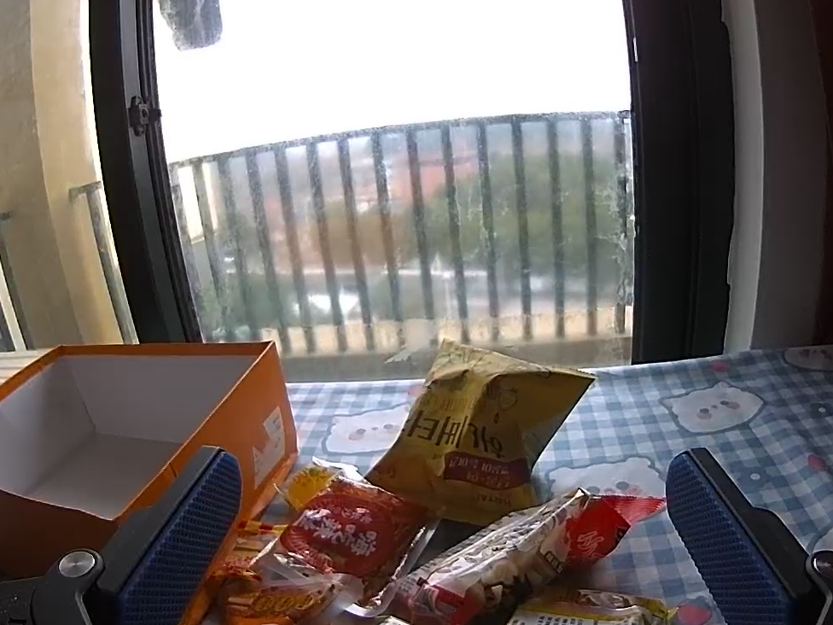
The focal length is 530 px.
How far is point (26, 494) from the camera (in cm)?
38.3
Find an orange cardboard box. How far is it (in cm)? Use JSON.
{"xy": [88, 433], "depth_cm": 49.9}
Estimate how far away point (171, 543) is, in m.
0.075
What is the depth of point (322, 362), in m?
0.850
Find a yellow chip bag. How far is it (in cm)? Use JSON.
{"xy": [486, 413], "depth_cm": 38.2}
